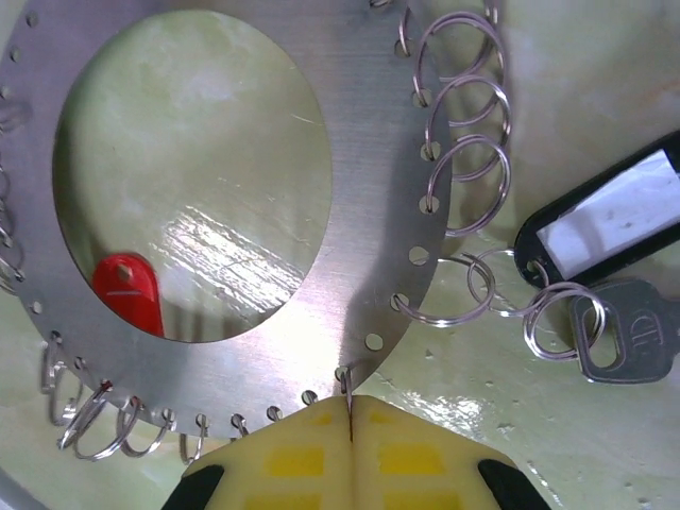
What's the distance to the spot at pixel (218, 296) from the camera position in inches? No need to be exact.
5 inches

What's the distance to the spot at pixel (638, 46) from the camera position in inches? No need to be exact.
3 inches

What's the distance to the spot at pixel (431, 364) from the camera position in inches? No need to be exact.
4 inches

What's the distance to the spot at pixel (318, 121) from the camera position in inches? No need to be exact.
4 inches

